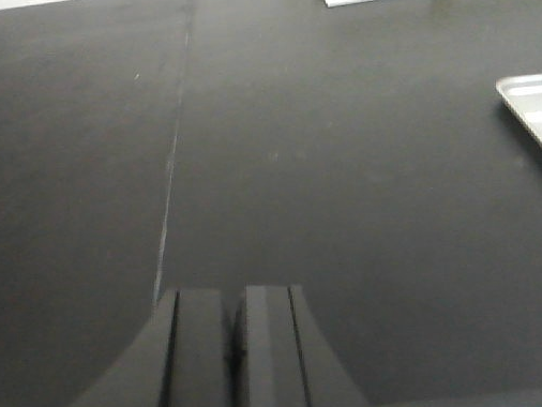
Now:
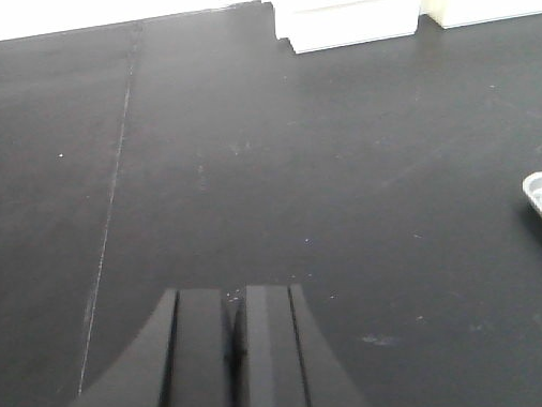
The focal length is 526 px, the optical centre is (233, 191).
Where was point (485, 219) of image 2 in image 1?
[466, 111]
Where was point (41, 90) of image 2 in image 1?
[115, 34]
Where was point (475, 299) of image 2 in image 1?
[449, 155]
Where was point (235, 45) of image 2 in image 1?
[276, 1]
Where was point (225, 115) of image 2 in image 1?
[268, 49]
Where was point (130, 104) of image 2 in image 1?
[189, 43]
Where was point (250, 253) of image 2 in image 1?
[286, 132]
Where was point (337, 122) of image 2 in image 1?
[359, 53]
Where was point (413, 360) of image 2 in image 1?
[400, 186]
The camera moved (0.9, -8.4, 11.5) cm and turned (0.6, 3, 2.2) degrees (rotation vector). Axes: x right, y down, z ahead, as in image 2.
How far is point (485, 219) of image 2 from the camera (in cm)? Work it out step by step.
Same point in image 1: (466, 111)
Lens distortion: small
Without the rotation = (466, 111) rotated by (-0.6, -3, -2.2) degrees = (430, 110)
Shift in y = 110 - 219 = -109 px
Pixels from centre = 110 - 191 = -81 px
Depth = (focal length · move down - pixels from centre · move ahead) / shift = (526 · (-8.4) - (-81) · 11.5) / (-109) = (-4418.4 - (-931.5)) / (-109) = -3486.9 / (-109) = 32.0 cm
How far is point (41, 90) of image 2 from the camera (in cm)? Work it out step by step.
Same point in image 1: (115, 34)
Lens distortion: small
Without the rotation = (115, 34) rotated by (-0.6, -3, -2.2) degrees = (80, 43)
Shift in y = 43 - 90 = -47 px
Pixels from centre = 43 - 191 = -148 px
Depth = (focal length · move down - pixels from centre · move ahead) / shift = (526 · (-8.4) - (-148) · 11.5) / (-47) = (-4418.4 - (-1702)) / (-47) = -2716.4 / (-47) = 57.8 cm
